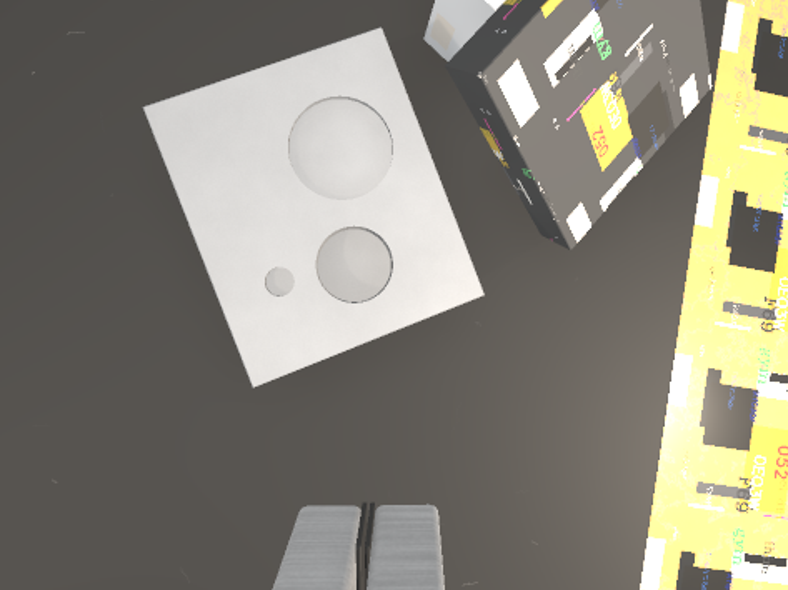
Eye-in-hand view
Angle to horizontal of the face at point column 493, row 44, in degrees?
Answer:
48
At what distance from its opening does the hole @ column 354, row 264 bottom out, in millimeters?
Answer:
14
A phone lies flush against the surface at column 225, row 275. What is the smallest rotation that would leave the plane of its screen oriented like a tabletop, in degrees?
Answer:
0
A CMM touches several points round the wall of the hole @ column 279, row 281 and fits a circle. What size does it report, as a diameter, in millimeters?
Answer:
13
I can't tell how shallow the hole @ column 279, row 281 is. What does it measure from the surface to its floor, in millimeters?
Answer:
4
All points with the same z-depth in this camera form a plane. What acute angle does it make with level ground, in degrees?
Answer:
5
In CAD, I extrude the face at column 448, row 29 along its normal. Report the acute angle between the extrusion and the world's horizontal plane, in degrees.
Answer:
0
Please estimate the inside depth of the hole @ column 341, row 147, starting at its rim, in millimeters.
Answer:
4
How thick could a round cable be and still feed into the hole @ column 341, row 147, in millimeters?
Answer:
47
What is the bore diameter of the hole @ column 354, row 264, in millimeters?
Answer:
34
